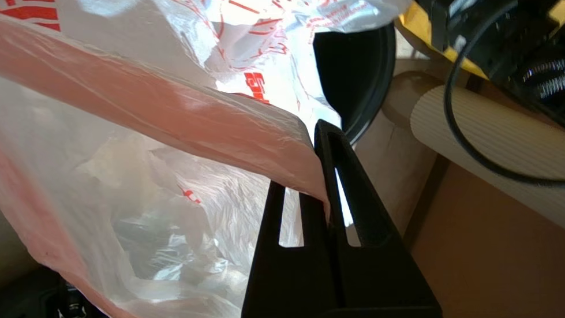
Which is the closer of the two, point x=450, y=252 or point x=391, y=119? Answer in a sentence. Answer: That would be point x=391, y=119.
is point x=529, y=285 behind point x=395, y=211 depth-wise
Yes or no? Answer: No
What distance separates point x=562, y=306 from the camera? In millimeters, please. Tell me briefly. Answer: About 927 mm.
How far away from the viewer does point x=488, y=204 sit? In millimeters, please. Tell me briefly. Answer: Somewhere near 1092 mm.
